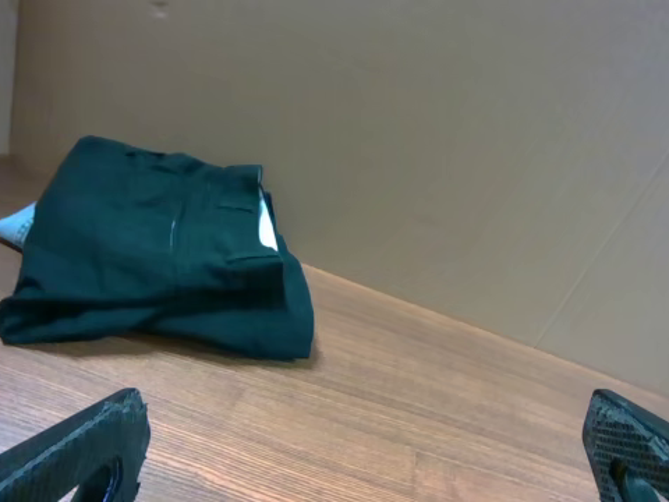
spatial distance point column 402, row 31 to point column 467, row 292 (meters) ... 0.355
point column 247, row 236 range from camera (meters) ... 0.518
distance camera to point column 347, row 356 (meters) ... 0.501
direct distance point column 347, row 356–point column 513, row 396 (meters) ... 0.211
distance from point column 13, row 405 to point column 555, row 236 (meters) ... 0.589
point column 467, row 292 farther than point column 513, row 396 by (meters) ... 0.110
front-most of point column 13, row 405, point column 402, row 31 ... point column 13, row 405
